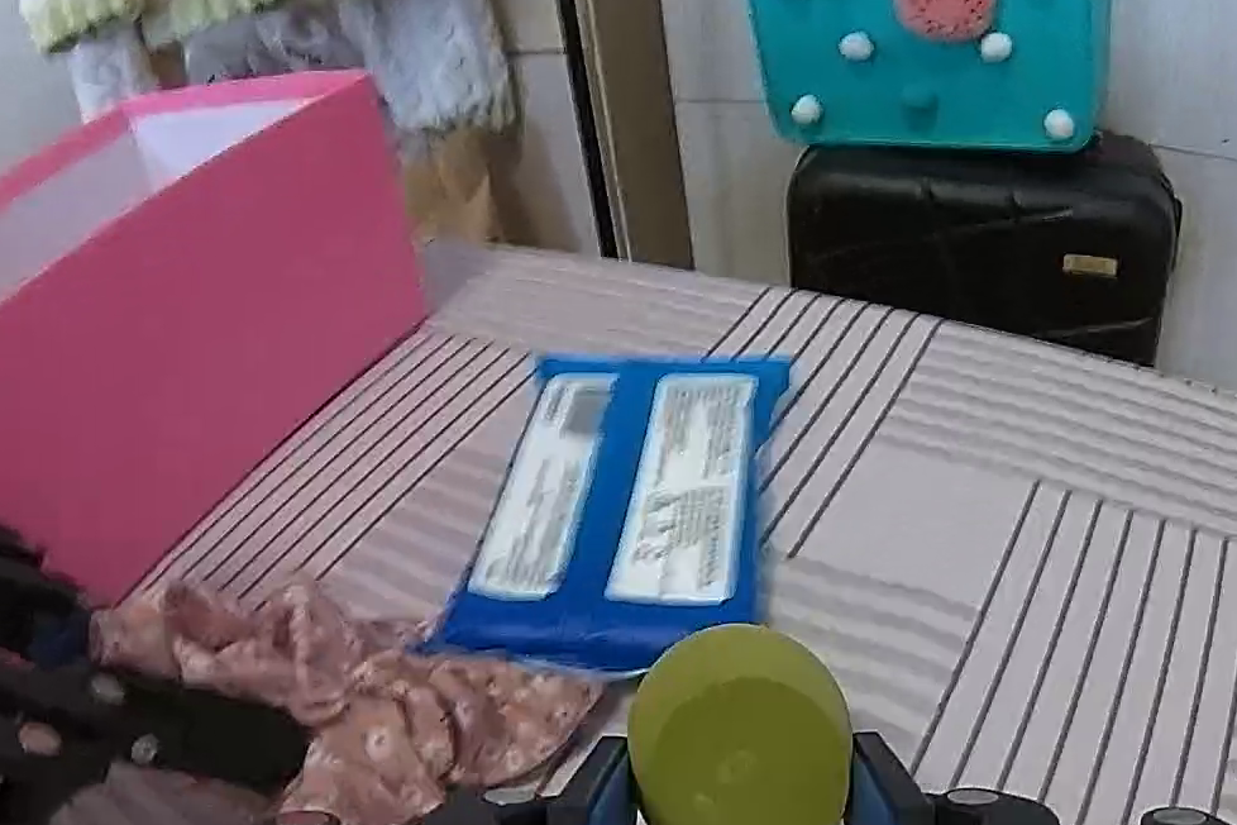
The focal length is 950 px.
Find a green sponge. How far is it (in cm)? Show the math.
Pixel: (740, 768)
Edges: (629, 753), (853, 753)
Span in the image = 853 - 629 = 224 px
Physical span ≈ 3.3 cm
Distance = focal length · physical span / span in the image = 950 · 3.3 / 224 = 14.0 cm
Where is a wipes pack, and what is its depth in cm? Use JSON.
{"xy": [630, 513], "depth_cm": 25.5}
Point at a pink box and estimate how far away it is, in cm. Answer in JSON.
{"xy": [156, 329], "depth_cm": 25.6}
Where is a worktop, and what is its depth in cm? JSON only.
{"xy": [1066, 532], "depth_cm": 26.1}
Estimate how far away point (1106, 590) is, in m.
0.244
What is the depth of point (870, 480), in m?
0.283
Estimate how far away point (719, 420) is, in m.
0.277
